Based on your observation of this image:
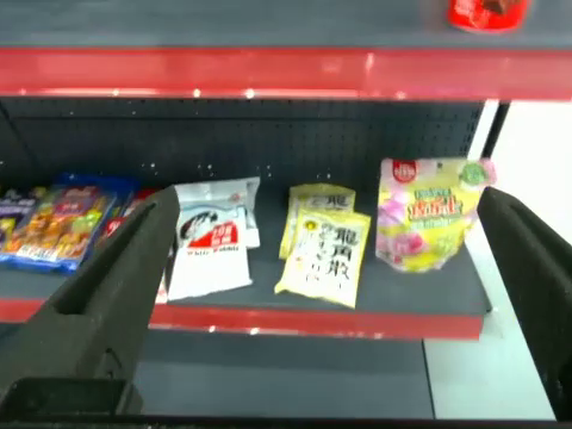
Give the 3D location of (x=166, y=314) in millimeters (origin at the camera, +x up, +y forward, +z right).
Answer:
(-167, 660, -199)

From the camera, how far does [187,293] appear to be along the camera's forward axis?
0.658 metres

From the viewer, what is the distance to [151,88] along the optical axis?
0.352 m

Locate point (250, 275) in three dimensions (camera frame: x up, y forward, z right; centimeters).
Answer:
(-10.7, 68.1, -6.0)

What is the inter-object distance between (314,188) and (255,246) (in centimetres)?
19.0

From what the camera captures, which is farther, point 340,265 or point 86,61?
point 340,265

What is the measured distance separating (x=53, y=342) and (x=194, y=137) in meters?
0.737

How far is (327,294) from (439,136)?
37.2 centimetres

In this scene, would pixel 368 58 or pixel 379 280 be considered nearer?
pixel 368 58

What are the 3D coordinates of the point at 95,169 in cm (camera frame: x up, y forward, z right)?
(9.5, 85.2, -40.6)

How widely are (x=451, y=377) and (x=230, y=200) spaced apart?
811 mm

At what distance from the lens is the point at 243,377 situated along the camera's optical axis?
0.974 metres

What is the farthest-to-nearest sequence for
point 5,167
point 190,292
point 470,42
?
1. point 5,167
2. point 190,292
3. point 470,42

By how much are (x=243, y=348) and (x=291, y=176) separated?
19.16 inches

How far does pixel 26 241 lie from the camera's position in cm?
72.6

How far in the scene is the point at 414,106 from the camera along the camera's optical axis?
2.294ft

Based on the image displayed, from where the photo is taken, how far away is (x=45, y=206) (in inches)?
30.91

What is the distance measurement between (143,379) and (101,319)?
3.385ft

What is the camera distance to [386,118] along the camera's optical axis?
2.353 feet

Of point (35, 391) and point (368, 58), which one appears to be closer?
point (35, 391)

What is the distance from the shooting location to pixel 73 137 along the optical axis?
0.801 metres

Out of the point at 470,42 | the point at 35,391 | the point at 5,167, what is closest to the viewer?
the point at 35,391

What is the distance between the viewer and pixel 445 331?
24.90 inches
